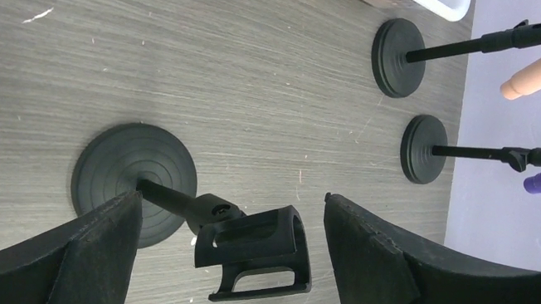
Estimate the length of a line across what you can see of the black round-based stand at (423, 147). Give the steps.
True span ≈ 10.9 cm
Edge pixels: (419, 184), (427, 114)
Span in pixels = √((427 - 419)² + (184 - 114)²) = 70 px
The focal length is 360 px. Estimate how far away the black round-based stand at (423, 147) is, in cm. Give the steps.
Distance = focal length · true span / span in pixels = 360 · 10.9 / 70 = 56.1 cm
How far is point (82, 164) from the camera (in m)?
0.29
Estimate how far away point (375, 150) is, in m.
0.52
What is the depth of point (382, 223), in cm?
10.9
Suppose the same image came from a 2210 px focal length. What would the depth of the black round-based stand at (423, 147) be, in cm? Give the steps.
Distance = focal length · true span / span in pixels = 2210 · 10.9 / 70 = 344.1 cm
